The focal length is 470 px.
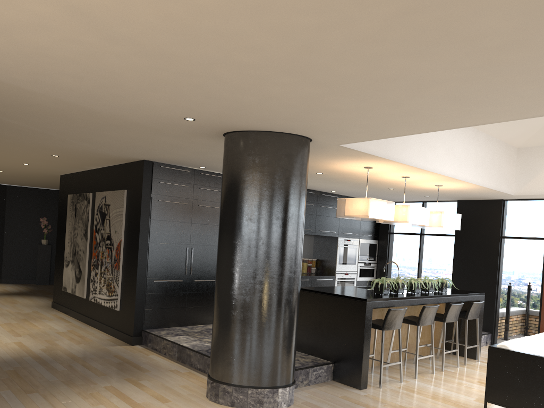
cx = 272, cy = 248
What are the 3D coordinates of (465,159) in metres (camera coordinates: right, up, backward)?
(2.84, 1.31, -6.88)

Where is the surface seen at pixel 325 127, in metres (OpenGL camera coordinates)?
(0.49, 1.11, -4.28)

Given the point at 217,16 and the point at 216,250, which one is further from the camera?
the point at 216,250

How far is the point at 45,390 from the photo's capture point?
4.77 m

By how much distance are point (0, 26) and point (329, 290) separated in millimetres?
4630

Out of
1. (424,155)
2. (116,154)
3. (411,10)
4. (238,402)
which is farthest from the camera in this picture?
(116,154)

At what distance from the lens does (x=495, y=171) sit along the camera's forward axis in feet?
24.8

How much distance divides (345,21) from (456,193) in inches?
265

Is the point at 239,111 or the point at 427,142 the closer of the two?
the point at 239,111

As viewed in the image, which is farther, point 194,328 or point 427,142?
point 194,328

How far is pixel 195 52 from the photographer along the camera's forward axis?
9.00 feet

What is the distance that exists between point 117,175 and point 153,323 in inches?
96.8

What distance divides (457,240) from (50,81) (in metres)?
8.03

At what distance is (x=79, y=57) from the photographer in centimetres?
295

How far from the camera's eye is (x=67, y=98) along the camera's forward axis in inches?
153

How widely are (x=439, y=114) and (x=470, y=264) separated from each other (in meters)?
6.22

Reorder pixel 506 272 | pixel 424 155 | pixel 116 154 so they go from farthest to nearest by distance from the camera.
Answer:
1. pixel 506 272
2. pixel 116 154
3. pixel 424 155

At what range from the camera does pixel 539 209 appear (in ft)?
27.4

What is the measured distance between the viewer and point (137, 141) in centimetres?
551

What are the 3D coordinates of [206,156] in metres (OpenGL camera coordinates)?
(-0.87, 1.23, -6.25)

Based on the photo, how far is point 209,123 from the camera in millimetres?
4427

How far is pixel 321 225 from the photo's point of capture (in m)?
9.44

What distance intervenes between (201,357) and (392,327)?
2.38 metres
